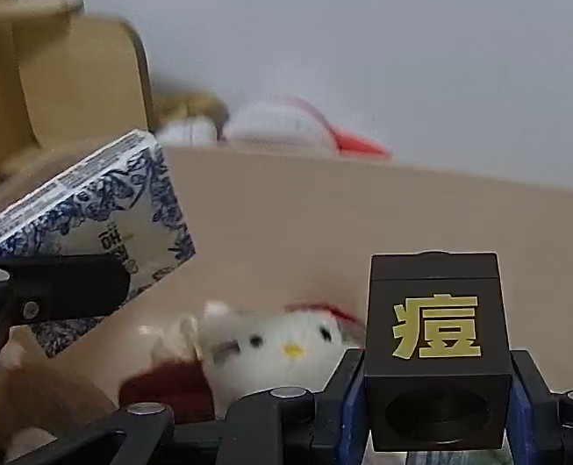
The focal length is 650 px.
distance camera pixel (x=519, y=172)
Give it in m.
About 0.429 metres from the camera.
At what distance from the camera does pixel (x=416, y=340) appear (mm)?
Its depth is about 126 millimetres.
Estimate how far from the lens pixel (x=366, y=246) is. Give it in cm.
Roughly 30.5 centimetres from the viewpoint.
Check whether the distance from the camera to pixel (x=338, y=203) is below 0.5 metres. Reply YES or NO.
YES.
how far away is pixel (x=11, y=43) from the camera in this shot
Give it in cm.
Maybe 52.6 centimetres.
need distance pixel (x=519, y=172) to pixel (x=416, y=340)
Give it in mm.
They're about 337 millimetres apart.
